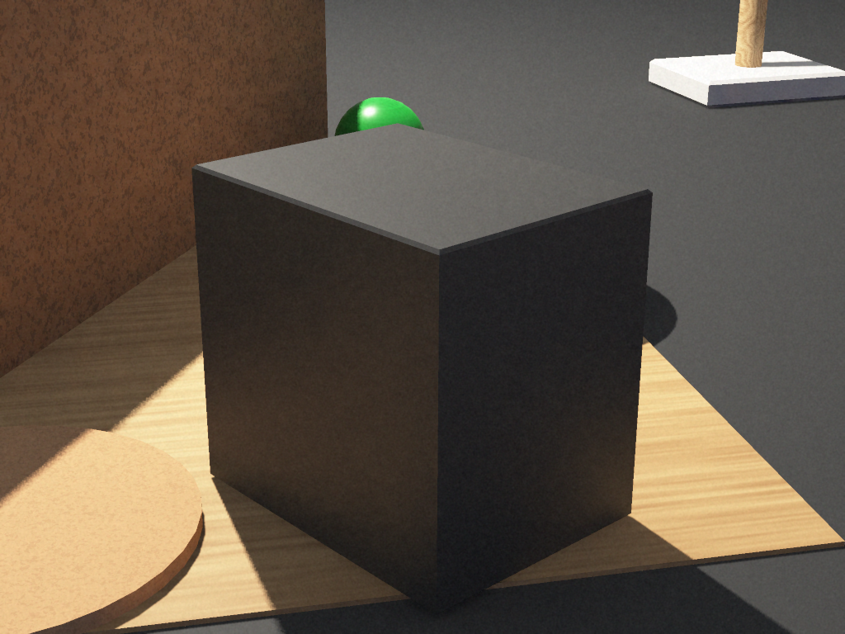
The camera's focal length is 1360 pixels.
> The box at pixel (422, 349) — depth? No need to be exact.
266 millimetres
> If I'm looking through this camera, how far away is pixel (132, 503)? No need to be exact.
322 millimetres
> How far off is the box at pixel (422, 349) from pixel (57, 79)? No need to be exact.
198 millimetres
